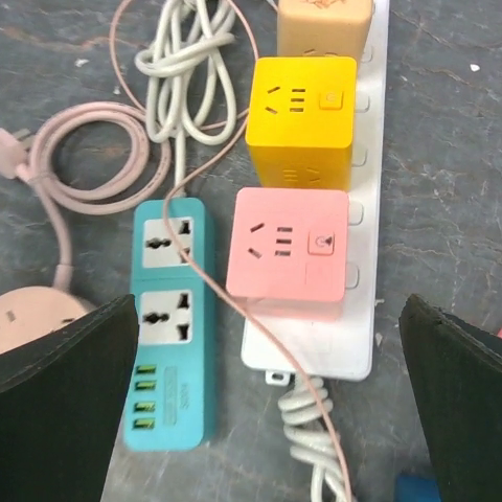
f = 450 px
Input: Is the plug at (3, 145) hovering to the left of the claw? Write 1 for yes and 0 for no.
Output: 1
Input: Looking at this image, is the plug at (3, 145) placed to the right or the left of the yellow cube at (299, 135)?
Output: Left
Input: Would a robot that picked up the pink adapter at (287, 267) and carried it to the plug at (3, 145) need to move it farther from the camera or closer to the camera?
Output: Farther
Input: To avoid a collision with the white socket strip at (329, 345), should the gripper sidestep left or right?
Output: Left
